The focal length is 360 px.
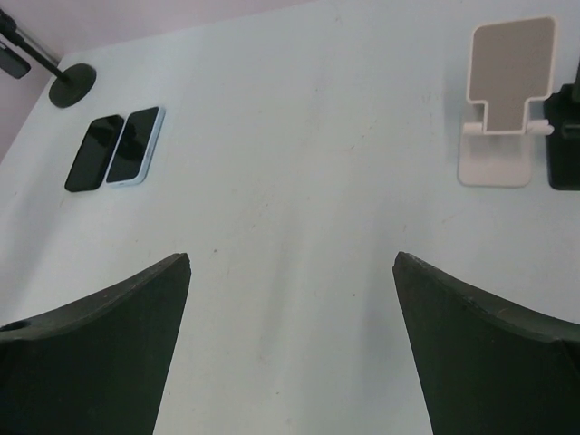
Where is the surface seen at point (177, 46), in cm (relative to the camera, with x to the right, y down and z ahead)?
(-22.4, -33.2, 67.3)

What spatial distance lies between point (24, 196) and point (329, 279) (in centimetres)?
59.9

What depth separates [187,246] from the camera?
0.47 meters

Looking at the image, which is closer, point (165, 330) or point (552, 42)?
point (165, 330)

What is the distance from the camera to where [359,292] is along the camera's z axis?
1.194 ft

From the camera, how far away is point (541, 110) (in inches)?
14.88

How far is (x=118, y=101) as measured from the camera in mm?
665

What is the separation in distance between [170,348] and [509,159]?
371 millimetres

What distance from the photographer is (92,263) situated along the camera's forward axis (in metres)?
0.51

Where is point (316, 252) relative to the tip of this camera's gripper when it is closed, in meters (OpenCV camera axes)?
(0.027, 0.020, 0.249)

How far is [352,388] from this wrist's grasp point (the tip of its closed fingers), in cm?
23.5

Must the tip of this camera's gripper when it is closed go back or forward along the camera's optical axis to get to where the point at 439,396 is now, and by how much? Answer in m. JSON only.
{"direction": "back", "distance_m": 0.045}

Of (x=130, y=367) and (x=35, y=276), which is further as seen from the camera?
(x=35, y=276)

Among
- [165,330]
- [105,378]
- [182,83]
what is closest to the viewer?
[105,378]

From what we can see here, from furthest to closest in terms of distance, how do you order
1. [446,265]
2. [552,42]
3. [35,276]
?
[35,276] → [446,265] → [552,42]

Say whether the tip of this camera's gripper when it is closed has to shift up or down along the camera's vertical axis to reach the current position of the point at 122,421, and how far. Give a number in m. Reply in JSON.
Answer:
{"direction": "down", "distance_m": 0.037}

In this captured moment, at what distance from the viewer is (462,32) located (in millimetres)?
458

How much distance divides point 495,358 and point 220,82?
0.59m

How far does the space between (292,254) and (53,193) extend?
476 mm

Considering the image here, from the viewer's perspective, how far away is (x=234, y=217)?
0.46 m

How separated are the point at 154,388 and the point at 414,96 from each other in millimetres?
436

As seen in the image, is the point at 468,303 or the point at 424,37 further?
the point at 424,37

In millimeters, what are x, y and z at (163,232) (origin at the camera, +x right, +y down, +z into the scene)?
(-181, 17, 490)

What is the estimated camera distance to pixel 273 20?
0.60m

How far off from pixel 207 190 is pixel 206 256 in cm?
9.9

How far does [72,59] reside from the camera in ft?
2.62

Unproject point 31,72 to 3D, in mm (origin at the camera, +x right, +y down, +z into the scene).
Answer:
(-609, -340, 812)
